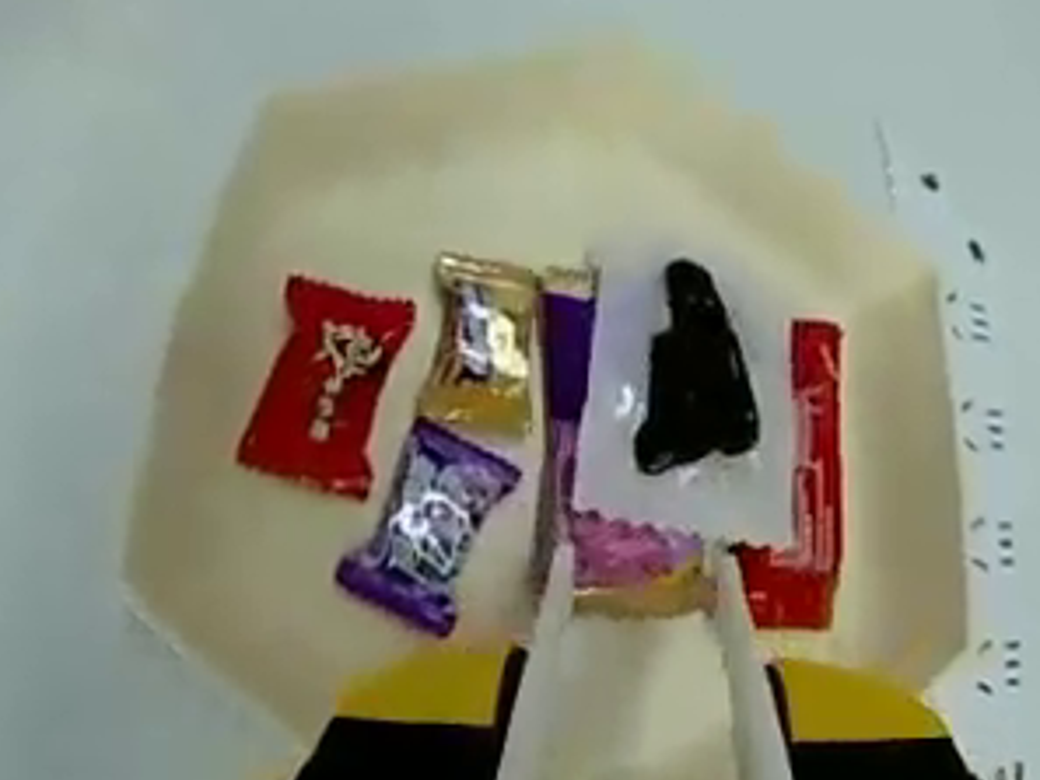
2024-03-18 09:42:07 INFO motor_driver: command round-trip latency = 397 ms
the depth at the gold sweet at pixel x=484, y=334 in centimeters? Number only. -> 17.3
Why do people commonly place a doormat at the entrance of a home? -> A doormat allows people to wipe dirt and moisture from their shoes before entering.
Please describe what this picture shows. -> A gripper with two pale fingers reaches over a cream tray holding several small, colourful wrapped items on a white surface.
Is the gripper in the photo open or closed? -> The gripper is open, with a gap between its two pale fingers.
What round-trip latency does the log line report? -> 397 ms
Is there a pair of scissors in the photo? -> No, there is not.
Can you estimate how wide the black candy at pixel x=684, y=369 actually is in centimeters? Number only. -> 2.3
